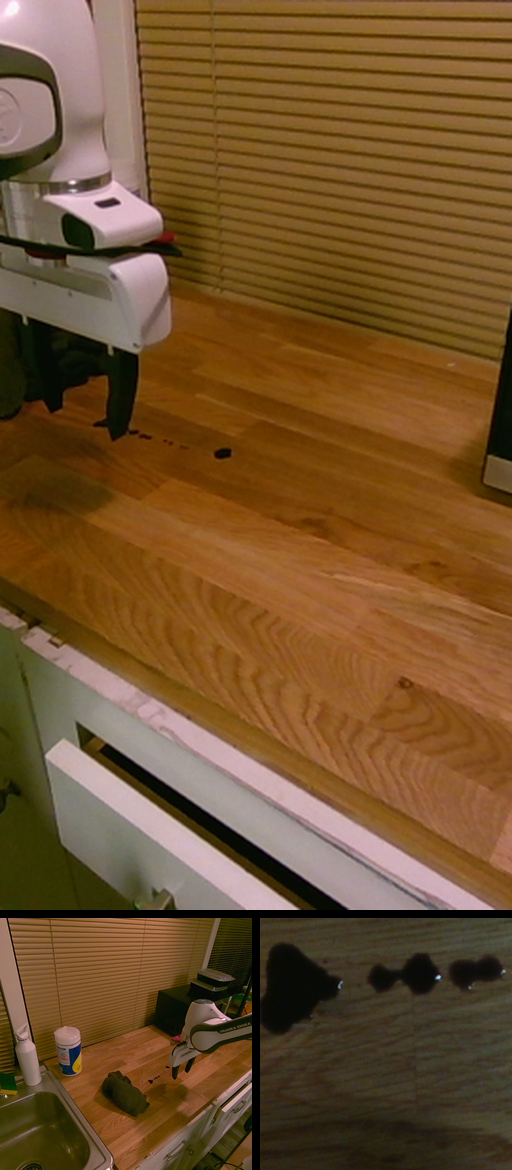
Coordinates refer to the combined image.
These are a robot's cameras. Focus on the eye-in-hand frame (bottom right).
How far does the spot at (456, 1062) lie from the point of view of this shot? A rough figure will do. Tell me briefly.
The camera is separated from the spot at (456, 1062) by 12 in.
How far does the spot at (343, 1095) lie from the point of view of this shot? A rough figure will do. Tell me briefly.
The camera is separated from the spot at (343, 1095) by 12 in.
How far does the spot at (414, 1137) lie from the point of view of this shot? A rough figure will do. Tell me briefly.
The camera is separated from the spot at (414, 1137) by 11 in.
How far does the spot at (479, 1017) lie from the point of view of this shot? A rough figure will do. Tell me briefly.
The camera is separated from the spot at (479, 1017) by 12 in.
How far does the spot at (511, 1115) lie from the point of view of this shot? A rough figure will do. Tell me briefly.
The camera is separated from the spot at (511, 1115) by 11 in.
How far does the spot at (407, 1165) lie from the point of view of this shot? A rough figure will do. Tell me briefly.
The camera is separated from the spot at (407, 1165) by 11 in.
